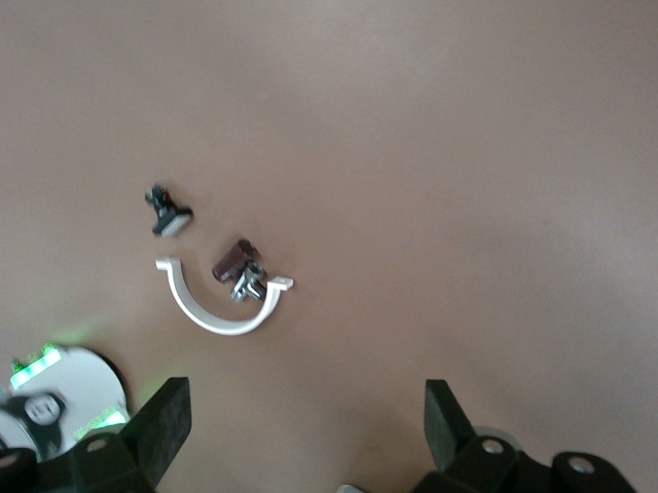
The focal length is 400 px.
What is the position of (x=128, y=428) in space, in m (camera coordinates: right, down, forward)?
(-0.061, 0.053, 0.118)

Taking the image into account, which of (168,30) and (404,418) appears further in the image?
(404,418)

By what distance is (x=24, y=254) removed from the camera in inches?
25.42

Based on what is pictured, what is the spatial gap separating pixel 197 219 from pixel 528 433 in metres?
0.51

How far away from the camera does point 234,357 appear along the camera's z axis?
58.5 cm

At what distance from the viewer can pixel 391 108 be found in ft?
1.41

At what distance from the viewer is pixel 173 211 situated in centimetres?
51.7

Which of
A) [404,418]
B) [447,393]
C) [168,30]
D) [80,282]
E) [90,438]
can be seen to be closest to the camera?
[90,438]

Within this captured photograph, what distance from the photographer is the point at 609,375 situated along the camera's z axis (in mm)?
445

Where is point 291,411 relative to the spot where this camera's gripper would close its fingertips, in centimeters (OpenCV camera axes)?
(-5.0, 17.4, 42.0)

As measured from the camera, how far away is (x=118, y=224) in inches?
22.68

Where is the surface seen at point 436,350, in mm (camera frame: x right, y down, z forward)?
(130, 124, 495)

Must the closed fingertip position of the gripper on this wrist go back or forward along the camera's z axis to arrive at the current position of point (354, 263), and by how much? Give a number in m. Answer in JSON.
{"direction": "forward", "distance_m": 0.329}

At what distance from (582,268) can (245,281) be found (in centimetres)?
39.4

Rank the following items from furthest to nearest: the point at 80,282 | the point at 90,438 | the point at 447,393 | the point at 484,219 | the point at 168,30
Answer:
1. the point at 80,282
2. the point at 168,30
3. the point at 484,219
4. the point at 447,393
5. the point at 90,438

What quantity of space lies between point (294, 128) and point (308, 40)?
95mm

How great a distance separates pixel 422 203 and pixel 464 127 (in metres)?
0.09

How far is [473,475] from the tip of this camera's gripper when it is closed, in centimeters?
8.2

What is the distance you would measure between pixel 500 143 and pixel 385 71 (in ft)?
0.47

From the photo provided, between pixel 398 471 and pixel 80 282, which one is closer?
pixel 398 471

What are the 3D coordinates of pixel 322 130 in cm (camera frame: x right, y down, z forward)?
(-1.1, -13.8, 45.8)

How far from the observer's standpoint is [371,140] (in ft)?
1.46

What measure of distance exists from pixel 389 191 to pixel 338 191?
6.0 centimetres

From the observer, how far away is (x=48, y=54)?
0.53 meters

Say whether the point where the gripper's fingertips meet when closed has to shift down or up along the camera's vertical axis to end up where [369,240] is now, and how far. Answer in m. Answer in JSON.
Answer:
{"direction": "up", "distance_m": 0.074}

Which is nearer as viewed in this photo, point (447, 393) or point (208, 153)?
point (447, 393)

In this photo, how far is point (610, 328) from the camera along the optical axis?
16.95 inches
